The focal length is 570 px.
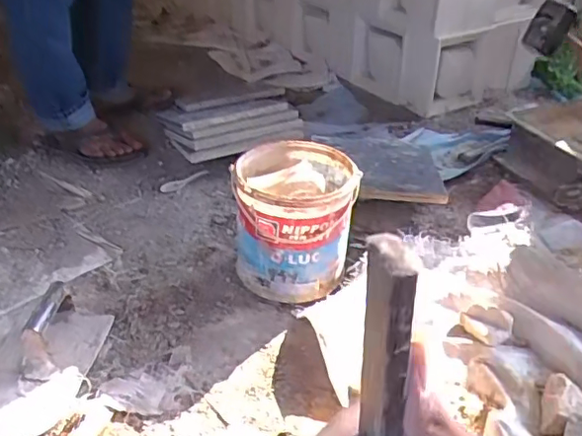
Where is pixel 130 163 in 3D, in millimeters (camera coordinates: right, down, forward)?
(-339, -116, 1208)

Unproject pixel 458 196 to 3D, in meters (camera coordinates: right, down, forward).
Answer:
(0.336, -0.042, 1.141)

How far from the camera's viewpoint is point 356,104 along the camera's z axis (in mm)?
1489

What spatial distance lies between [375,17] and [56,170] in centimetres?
79.6

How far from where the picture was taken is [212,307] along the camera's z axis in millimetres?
872

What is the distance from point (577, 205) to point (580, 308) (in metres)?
0.341

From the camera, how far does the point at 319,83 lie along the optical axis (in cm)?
159.1

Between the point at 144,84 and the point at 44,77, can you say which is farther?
the point at 144,84

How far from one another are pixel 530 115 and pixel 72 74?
957 millimetres

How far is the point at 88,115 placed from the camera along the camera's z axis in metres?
1.264

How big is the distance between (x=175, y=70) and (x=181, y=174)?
1.813ft

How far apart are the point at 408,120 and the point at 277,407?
887 millimetres

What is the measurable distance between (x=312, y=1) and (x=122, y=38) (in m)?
0.526

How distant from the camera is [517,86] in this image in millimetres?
1614

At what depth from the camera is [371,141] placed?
4.021 ft

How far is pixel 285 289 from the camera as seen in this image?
860 millimetres

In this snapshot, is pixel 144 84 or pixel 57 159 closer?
pixel 57 159

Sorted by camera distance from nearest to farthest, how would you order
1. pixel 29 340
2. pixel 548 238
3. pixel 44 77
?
pixel 29 340 < pixel 548 238 < pixel 44 77

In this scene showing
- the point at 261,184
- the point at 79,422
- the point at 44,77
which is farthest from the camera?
the point at 44,77

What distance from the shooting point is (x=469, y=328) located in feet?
2.713

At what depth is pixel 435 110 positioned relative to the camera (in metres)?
1.427

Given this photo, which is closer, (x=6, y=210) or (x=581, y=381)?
(x=581, y=381)

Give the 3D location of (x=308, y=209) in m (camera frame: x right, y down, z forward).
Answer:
(0.024, -0.012, 0.781)
